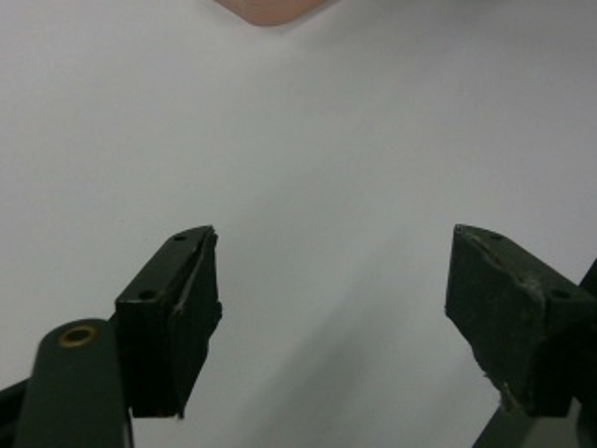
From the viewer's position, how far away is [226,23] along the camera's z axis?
0.27m

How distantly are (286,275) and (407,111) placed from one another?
0.10 metres

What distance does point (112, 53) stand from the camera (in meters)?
0.27

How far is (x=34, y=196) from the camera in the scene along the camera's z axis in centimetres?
20.8

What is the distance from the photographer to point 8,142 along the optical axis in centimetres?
23.3

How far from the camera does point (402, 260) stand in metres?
0.16

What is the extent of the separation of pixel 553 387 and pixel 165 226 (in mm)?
160

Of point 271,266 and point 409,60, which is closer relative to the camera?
point 271,266

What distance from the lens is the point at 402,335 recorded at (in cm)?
14.7

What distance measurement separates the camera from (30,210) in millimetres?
204

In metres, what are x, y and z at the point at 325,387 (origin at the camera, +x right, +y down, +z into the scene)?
(0.009, 0.057, 0.142)

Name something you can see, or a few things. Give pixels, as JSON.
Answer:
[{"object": "pink dish", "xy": [265, 6]}]

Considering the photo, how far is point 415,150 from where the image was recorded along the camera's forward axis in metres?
0.19

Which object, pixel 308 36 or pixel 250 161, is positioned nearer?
pixel 250 161

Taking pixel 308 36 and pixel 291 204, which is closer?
pixel 291 204

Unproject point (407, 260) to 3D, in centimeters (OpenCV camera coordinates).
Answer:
(4.4, 1.5, 16.2)

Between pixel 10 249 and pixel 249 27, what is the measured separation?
0.19 m

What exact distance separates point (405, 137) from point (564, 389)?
5.63 inches
